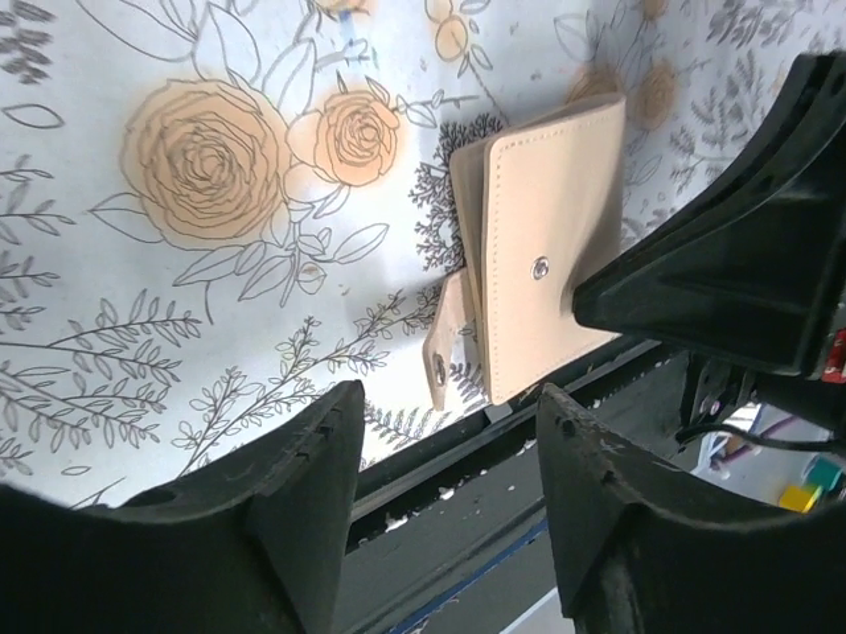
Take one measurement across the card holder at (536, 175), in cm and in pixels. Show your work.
True span ≈ 10.4 cm
Edge pixels: (515, 395), (532, 122)
Apparent span = √((532 − 515)² + (395 − 122)²) = 274 px
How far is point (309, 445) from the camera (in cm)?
9.8
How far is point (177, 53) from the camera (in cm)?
12.5
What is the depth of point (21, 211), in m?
0.117
